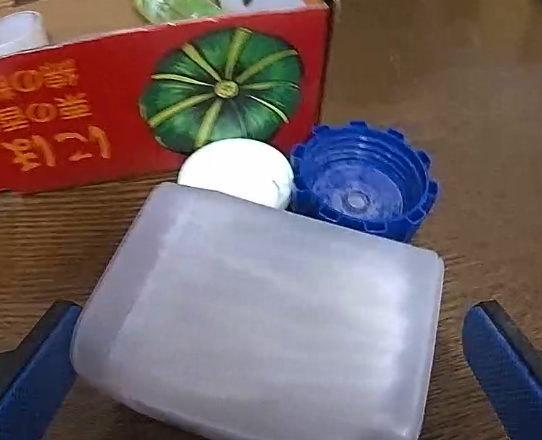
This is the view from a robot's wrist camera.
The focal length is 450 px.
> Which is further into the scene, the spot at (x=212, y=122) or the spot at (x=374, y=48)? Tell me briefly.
The spot at (x=374, y=48) is further.
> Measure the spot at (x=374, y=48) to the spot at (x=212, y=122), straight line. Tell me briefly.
They're about 12.9 cm apart.
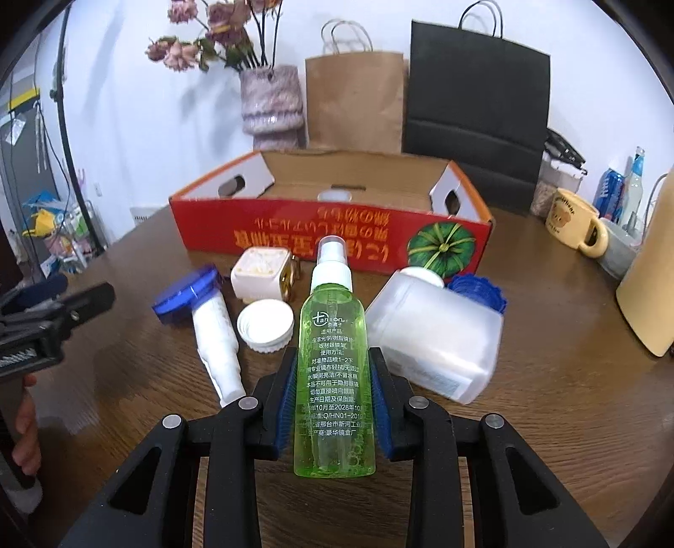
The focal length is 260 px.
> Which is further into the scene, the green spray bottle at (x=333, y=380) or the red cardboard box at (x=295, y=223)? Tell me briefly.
The red cardboard box is further.
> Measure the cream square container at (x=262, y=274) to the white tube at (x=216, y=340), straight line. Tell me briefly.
They're about 6.1 cm apart.
